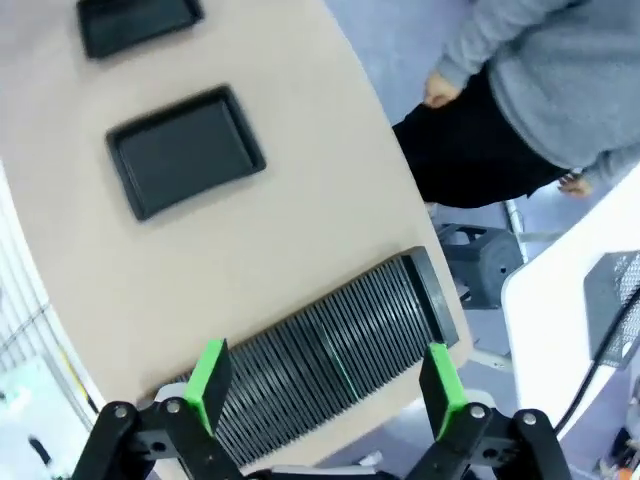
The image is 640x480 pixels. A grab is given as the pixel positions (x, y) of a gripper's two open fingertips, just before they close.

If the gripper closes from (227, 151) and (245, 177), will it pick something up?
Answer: No

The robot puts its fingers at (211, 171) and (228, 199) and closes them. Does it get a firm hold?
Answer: Yes

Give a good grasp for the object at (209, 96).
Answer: [[144, 110], [174, 130]]

